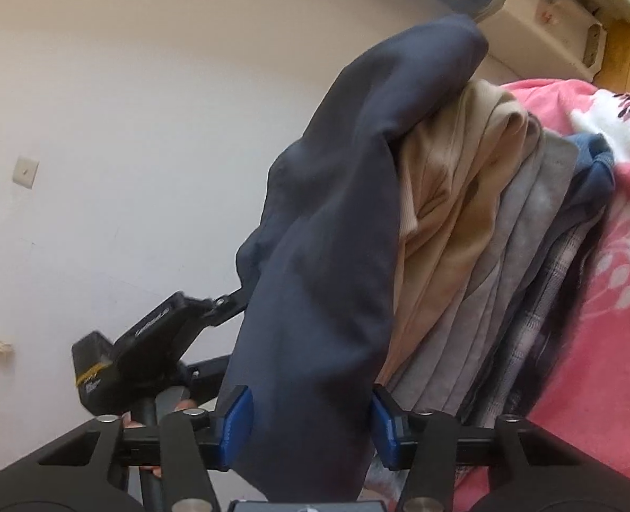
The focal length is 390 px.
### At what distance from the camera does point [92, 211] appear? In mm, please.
916 mm

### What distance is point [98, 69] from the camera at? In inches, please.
33.5 in

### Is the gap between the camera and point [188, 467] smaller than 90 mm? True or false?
True

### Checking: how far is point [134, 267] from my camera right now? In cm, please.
95.0 cm

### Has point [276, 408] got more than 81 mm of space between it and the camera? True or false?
True

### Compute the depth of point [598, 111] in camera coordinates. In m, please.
0.215 m

